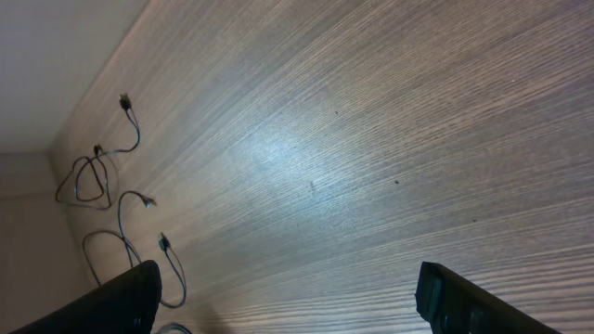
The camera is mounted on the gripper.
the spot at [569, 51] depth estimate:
22.1 cm
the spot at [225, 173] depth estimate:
43.3 cm
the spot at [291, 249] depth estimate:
38.6 cm
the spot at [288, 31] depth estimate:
34.7 cm
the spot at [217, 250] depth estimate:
46.6 cm
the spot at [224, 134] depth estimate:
42.4 cm
